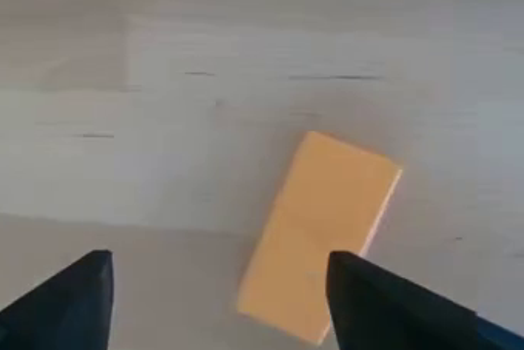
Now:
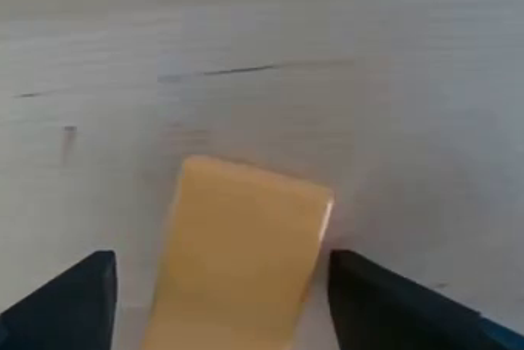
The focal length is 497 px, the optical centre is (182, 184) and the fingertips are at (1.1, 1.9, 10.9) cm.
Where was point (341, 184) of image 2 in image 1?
[408, 161]
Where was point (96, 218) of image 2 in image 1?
[228, 165]
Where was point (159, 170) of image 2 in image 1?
[280, 138]
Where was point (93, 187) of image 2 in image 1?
[229, 144]
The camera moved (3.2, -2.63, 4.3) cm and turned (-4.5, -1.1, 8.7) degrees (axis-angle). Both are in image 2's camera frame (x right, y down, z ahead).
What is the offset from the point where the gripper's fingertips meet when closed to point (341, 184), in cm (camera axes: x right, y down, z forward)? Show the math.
Match in image 1: (408, 161)
Lens distortion: small
With the camera's turn undone = (408, 161) rotated by (4.5, 1.1, -8.7) degrees = (413, 86)
Disparity in y = 86 − 184 = -98 px
Pixels from centre = 86 − 184 = -98 px
Depth = (focal length × move down − pixels from centre × move ahead) / disparity = (497 × (-2.63) − (-98) × 4.3) / (-98) = (-1307.11 − (-421.4)) / (-98) = -885.71 / (-98) = 9.0 cm
Right of the camera = (x − centre x) × depth / focal length = (341 − 182) × 9.0 / 497 = 2.9 cm
Down from the camera = (y − centre y) × depth / focal length = (184 − 184) × 9.0 / 497 = 0.0 cm
From the fingertips = (right, down, depth) − fingertips = (2.9, 0.0, 9.0) − (1.1, 1.9, 10.9) = (1.8, -1.9, -1.9) cm
If I closed now, would that point be between the fingertips? no
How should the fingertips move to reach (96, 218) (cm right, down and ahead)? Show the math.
Match in image 1: (228, 165)
Lens distortion: small
With the camera's turn undone = (228, 165) rotated by (4.5, 1.1, -8.7) degrees = (232, 118)
Disparity in x = 232 − 96 = 136 px
Pixels from centre = 232 − 182 = 50 px
Depth = (focal length × move right − pixels from centre × move ahead) / disparity = (497 × 3.2 − 50 × 4.3) / 136 = (1590.4 − 215) / 136 = 1375.4 / 136 = 10.1 cm
Right of the camera = (x − centre x) × depth / focal length = (96 − 182) × 10.1 / 497 = -1.7 cm
Down from the camera = (y − centre y) × depth / focal length = (218 − 184) × 10.1 / 497 = 0.7 cm
From the fingertips = (right, down, depth) − fingertips = (-1.7, 0.7, 10.1) − (1.1, 1.9, 10.9) = (-2.8, -1.2, -0.8) cm
If I closed now, would that point be between the fingertips? maybe
